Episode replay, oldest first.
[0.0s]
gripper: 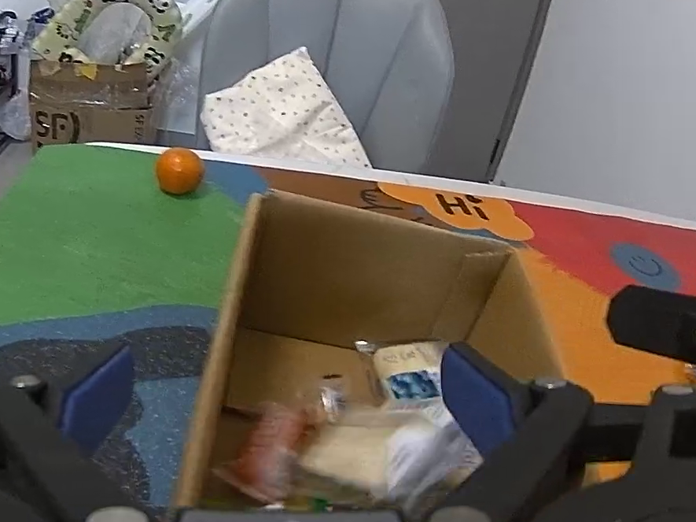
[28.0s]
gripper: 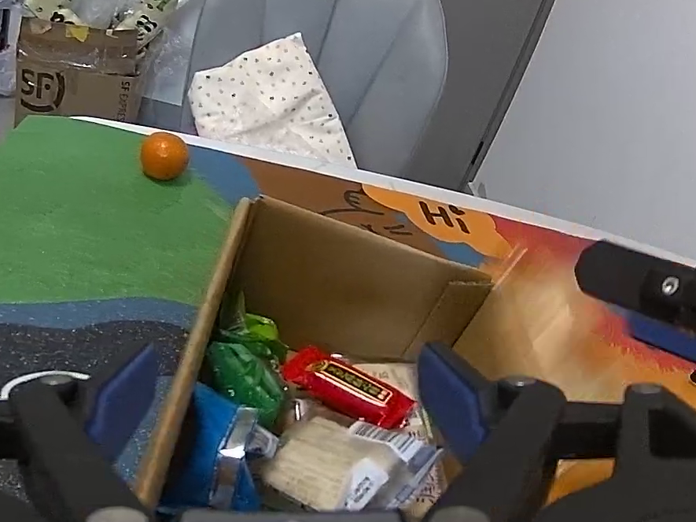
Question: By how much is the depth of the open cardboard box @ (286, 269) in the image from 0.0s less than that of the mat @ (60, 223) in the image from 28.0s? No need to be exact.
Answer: 68 millimeters

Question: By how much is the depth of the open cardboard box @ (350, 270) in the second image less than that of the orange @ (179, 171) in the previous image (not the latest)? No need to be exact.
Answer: 169 millimeters

